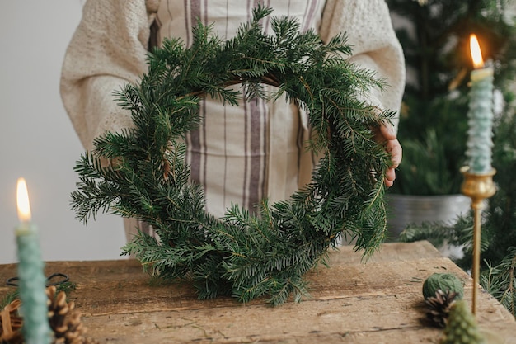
physical length of the green candle at (480, 114)	152 millimetres.
the brass candlestick holder vs the green decorative ball at (443, 285) (larger)	The brass candlestick holder.
farther object (the green decorative ball at (443, 285) | the green candle at (480, 114))	The green decorative ball.
the fir branch wreath width across	406 millimetres.
the green candle at (480, 114) est. width	27 millimetres.
the pine cone at (440, 306)_width	45 millimetres.
